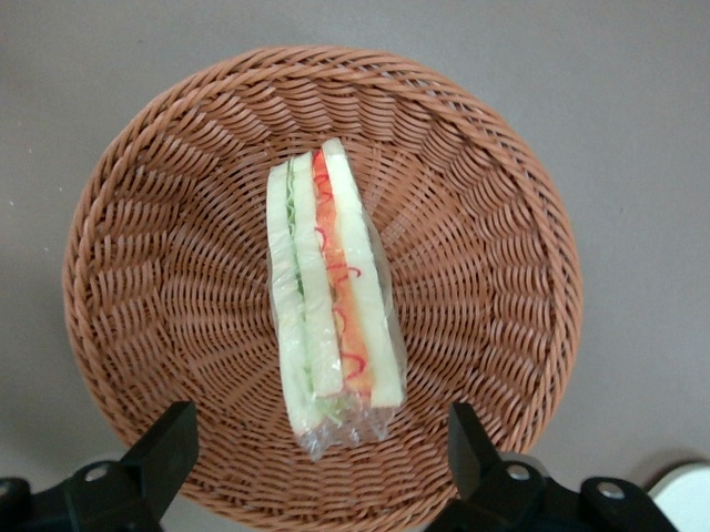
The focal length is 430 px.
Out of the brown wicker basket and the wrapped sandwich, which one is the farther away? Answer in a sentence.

Looking at the brown wicker basket and the wrapped sandwich, the one further back is the brown wicker basket.

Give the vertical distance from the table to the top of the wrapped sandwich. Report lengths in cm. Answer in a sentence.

The top of the wrapped sandwich is 13.7 cm above the table.

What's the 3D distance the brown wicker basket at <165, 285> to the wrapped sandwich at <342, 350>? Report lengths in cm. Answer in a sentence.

The distance separating the brown wicker basket at <165, 285> and the wrapped sandwich at <342, 350> is roughly 16.4 cm.

